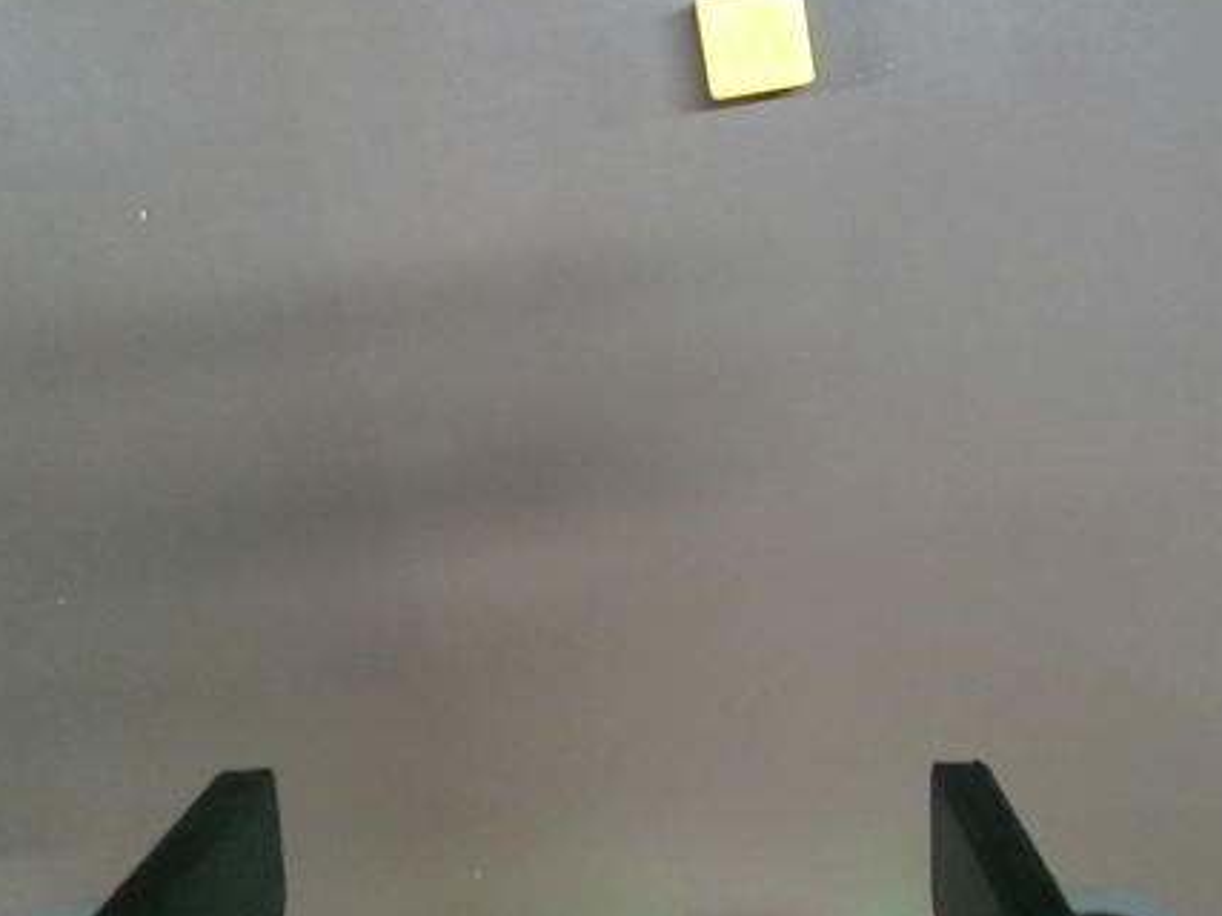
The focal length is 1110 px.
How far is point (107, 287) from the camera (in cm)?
59.9
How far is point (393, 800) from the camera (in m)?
0.679
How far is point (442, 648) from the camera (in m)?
0.651
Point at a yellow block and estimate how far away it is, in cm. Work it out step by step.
Position in the image: (751, 24)
Edges: (701, 46), (808, 29)
Apparent span = √((808 − 701)² + (46 − 29)²) = 108 px
Physical span ≈ 5.1 cm
Depth = focal length × physical span / apparent span = 1110 × 5.1 / 108 = 52.4 cm
